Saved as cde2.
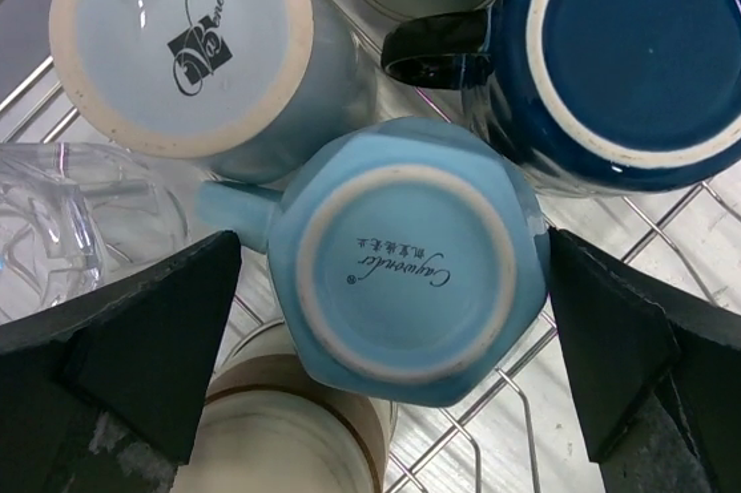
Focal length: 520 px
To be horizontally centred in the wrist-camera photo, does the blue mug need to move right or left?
Left.
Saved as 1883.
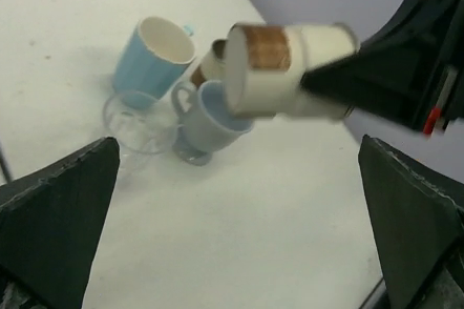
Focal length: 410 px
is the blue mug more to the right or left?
Left.
